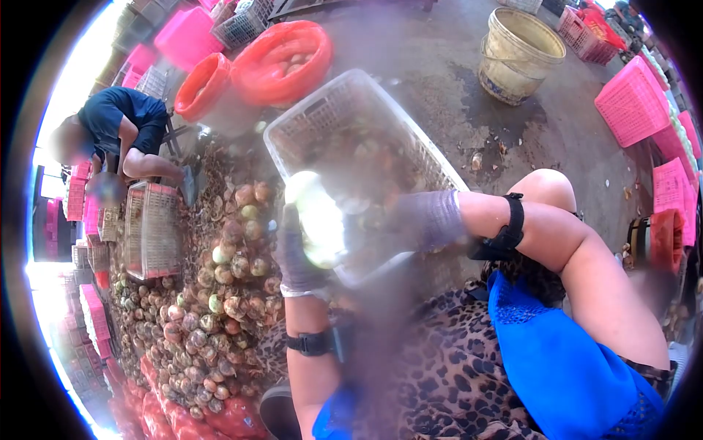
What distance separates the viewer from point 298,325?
29.1 centimetres

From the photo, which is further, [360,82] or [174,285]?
[174,285]

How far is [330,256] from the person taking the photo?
0.289 m

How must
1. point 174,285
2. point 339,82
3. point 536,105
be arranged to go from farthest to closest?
point 174,285, point 536,105, point 339,82

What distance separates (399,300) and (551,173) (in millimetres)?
564

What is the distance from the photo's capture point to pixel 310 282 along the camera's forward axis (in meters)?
0.301

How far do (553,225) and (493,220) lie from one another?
0.095 metres

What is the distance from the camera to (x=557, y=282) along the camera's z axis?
0.935ft

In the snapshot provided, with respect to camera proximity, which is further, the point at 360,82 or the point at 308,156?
the point at 308,156

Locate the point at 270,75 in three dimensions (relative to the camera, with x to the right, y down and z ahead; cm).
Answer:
(-28.4, -42.7, 47.9)

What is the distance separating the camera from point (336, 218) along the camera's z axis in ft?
1.047

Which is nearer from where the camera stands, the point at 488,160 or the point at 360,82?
the point at 360,82

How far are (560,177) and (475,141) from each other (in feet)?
1.807

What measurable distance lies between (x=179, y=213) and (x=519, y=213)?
1.340 meters

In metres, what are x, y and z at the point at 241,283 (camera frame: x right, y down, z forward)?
(-0.524, 0.228, 0.782)

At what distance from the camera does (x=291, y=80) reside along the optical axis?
48.9 centimetres

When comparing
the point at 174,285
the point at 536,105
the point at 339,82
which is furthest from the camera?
the point at 174,285

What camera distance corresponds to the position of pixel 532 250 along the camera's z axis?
24.2cm

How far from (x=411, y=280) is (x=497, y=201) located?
1.620ft

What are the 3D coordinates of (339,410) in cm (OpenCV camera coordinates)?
(-4.7, 27.2, 24.9)

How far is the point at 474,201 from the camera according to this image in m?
0.258

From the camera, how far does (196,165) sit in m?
0.937

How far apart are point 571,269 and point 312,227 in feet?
1.197
